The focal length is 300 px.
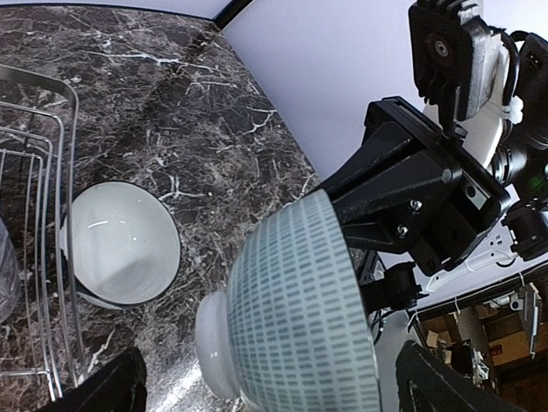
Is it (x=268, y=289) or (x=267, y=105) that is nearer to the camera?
(x=268, y=289)

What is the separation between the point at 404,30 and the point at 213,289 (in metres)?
0.651

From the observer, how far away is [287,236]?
0.088 metres

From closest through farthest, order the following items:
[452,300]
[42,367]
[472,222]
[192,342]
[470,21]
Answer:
[470,21], [472,222], [42,367], [192,342], [452,300]

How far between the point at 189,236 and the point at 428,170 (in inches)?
11.63

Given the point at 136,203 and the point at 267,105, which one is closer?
the point at 136,203

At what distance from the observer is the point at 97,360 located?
21.4cm

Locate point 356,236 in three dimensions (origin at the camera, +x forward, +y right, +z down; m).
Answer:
(0.156, 0.044, 0.016)

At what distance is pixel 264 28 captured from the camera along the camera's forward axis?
0.698 meters

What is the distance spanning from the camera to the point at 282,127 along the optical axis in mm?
674

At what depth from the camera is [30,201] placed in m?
0.222

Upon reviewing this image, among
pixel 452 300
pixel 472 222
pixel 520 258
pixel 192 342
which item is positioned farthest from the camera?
pixel 452 300

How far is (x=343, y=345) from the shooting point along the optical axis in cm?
6.4

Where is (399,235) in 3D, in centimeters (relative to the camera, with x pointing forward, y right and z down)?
(15.7, 7.0, 1.6)

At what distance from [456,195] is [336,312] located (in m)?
0.115

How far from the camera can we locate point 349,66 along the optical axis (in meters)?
0.643

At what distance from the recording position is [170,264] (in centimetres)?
25.8

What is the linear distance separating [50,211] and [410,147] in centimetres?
30.6

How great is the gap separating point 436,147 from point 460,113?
1.22 inches

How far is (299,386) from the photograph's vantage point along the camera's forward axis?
0.222 ft

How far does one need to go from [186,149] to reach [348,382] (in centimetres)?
40.0

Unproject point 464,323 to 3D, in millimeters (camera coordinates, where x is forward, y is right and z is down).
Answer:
(3351, 2654, 1614)

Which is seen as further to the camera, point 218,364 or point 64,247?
point 64,247
